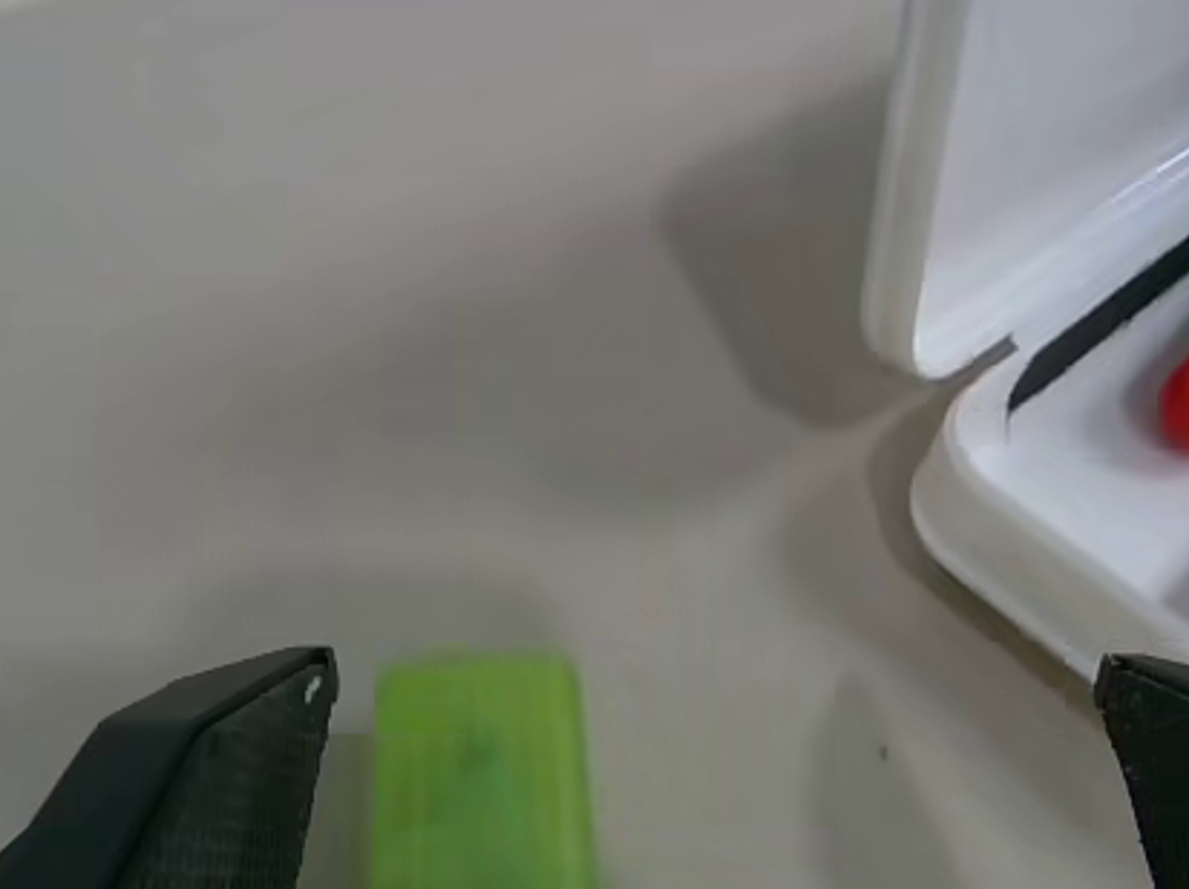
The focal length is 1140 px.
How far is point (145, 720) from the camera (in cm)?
7.8
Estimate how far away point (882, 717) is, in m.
0.158
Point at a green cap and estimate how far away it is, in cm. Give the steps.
Pixel: (482, 827)
Edge pixels: (372, 800), (584, 785)
Apparent span = sqrt((584 - 372)**2 + (800 - 785)**2) = 213 px
Actual span ~ 2.3 cm
Distance from the camera = focal length * actual span / apparent span = 1140 * 2.3 / 213 = 12.3 cm
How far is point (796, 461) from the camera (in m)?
0.183
